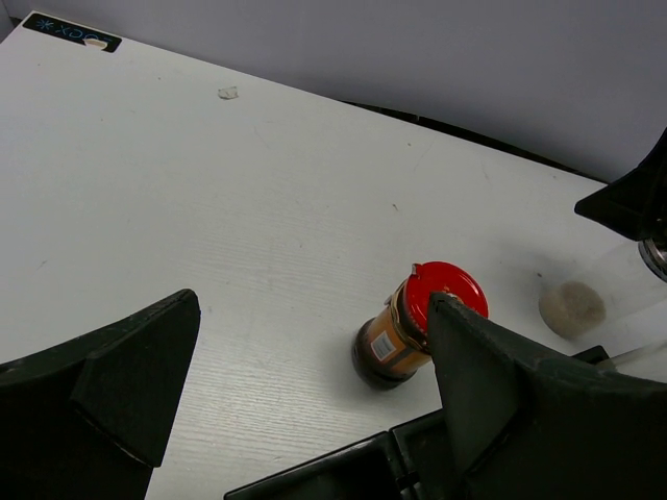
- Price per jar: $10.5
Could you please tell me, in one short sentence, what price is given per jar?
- The price given is $10.5 per jar.
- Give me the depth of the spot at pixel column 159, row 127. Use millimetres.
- roughly 482 mm
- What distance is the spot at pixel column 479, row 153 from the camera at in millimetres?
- roughly 615 mm
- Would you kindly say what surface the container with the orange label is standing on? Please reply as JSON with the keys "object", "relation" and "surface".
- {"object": "container with the orange label", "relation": "on", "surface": "white tabletop"}
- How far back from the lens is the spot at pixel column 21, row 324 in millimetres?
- roughly 338 mm
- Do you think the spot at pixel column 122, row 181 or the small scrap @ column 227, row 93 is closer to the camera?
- the spot at pixel column 122, row 181
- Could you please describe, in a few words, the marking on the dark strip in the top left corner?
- Blue lettering and a star-like symbol
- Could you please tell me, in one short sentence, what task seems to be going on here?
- A gripper seems to be reaching for a jar with a red lid.
